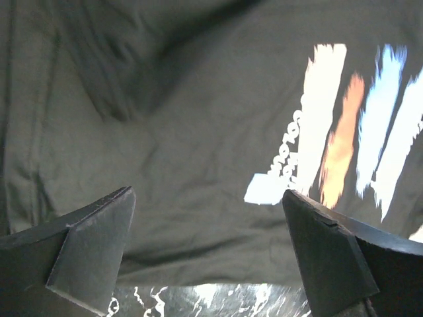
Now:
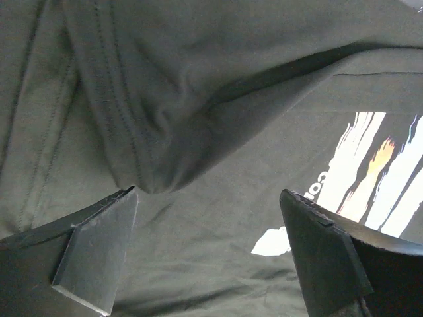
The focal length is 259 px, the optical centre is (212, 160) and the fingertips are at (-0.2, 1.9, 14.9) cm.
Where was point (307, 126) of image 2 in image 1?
[267, 63]
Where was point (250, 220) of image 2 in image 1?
[236, 164]
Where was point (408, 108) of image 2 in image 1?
[366, 39]
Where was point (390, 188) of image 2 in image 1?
[374, 128]
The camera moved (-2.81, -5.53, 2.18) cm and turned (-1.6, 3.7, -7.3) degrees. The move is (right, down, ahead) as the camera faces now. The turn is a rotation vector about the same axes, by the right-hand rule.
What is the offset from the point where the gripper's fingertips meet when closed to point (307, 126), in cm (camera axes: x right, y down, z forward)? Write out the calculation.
In image 1: (267, 63)
Lens distortion: small
Corrected for the turn = (267, 63) rotated by (1.6, -3.7, 7.3) degrees = (263, 63)
Parallax in y = 63 - 126 = -63 px
Pixels from centre = 63 - 160 = -97 px
Depth = (focal length * move down - pixels from centre * move ahead) / parallax = (259 * (-5.53) - (-97) * 2.18) / (-63) = (-1432.27 - (-211.46)) / (-63) = -1220.81 / (-63) = 19.4 cm
Right of the camera = (x - centre x) * depth / focal length = (307 - 212) * 19.4 / 259 = 7.1 cm
Down from the camera = (y - centre y) * depth / focal length = (126 - 160) * 19.4 / 259 = -2.5 cm
From the fingertips = (right, down, depth) - fingertips = (7.1, -2.5, 19.4) - (-0.2, 1.9, 14.9) = (7.3, -4.4, 4.5) cm
Would closing now pinch that exact spot? no
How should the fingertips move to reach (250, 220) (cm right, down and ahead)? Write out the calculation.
In image 1: (236, 164)
Lens distortion: small
Corrected for the turn = (236, 164) rotated by (1.6, -3.7, 7.3) degrees = (219, 159)
Parallax in y = 159 - 220 = -61 px
Pixels from centre = 159 - 160 = -1 px
Depth = (focal length * move down - pixels from centre * move ahead) / parallax = (259 * (-5.53) - (-1) * 2.18) / (-61) = (-1432.27 - (-2.18)) / (-61) = -1430.09 / (-61) = 23.4 cm
Right of the camera = (x - centre x) * depth / focal length = (250 - 212) * 23.4 / 259 = 3.4 cm
Down from the camera = (y - centre y) * depth / focal length = (220 - 160) * 23.4 / 259 = 5.4 cm
From the fingertips = (right, down, depth) - fingertips = (3.4, 5.4, 23.4) - (-0.2, 1.9, 14.9) = (3.6, 3.5, 8.5) cm
Would closing now pinch that exact spot? no
